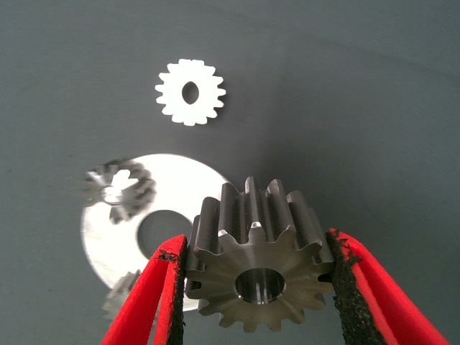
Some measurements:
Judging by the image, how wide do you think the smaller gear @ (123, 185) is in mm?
48

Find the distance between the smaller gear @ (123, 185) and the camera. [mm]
201

